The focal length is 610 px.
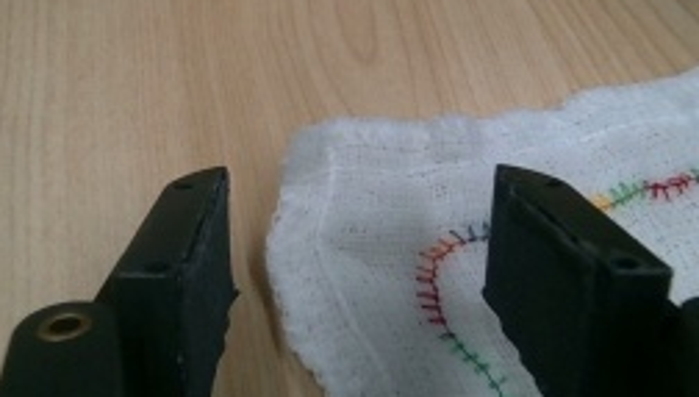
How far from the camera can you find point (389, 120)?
0.134 metres

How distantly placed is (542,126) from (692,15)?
65 millimetres

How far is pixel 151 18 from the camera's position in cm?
13.8

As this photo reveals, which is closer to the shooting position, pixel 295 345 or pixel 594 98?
pixel 295 345

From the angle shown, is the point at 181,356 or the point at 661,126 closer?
the point at 181,356

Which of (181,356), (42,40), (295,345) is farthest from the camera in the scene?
(42,40)

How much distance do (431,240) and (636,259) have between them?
0.187ft

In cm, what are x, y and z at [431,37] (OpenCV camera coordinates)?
(2.0, -4.0, 14.9)

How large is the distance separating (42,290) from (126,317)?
5.1cm

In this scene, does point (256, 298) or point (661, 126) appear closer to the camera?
point (256, 298)

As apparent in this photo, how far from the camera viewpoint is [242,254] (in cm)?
11.6

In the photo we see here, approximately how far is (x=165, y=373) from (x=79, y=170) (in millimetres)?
65

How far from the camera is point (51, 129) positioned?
0.398ft

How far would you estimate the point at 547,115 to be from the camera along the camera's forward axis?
5.60 inches

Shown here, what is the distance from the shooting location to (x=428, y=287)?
0.119m

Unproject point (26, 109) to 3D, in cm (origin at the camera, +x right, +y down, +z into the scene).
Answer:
(-6.9, -1.9, 12.2)

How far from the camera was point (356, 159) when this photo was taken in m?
0.129

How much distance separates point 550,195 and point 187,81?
8.3cm

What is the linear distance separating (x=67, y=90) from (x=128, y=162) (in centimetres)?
2.3

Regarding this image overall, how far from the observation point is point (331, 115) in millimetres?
134

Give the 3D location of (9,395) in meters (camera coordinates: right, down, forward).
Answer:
(-0.032, 0.018, 0.055)

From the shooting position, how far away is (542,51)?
153mm

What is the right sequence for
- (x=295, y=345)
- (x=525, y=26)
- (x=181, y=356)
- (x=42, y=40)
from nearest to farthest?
(x=181, y=356) < (x=295, y=345) < (x=42, y=40) < (x=525, y=26)
